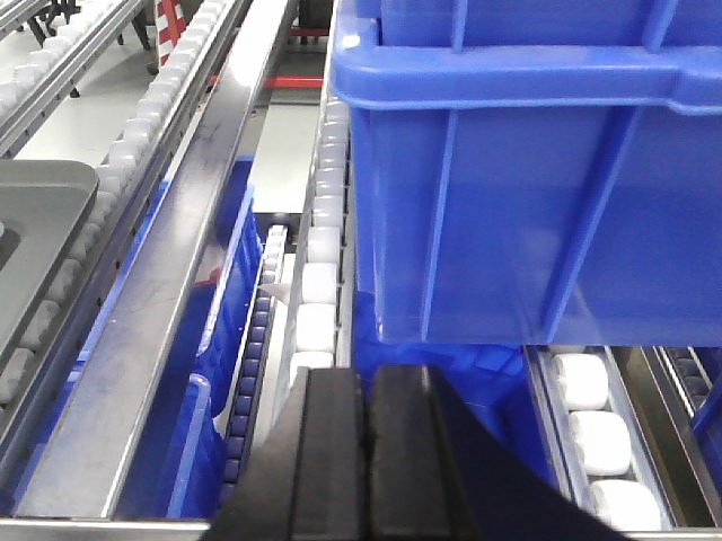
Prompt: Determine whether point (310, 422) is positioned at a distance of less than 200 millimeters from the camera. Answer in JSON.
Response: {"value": true}

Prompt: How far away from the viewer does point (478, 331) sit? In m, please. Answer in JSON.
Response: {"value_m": 0.305}

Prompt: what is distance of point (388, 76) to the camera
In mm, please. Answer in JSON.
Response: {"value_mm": 179}

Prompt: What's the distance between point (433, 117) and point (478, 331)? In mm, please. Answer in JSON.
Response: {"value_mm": 145}

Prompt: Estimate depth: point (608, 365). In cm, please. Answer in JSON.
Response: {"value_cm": 32.9}

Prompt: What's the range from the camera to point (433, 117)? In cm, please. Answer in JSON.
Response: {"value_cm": 20.0}

